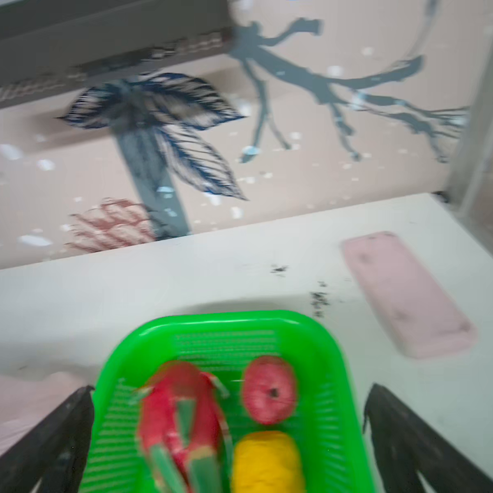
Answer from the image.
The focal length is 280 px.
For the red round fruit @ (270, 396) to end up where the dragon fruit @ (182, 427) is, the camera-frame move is 8.8 cm left, 1.2 cm down and 3.0 cm back.
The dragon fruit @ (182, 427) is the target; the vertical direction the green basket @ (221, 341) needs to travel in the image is down.
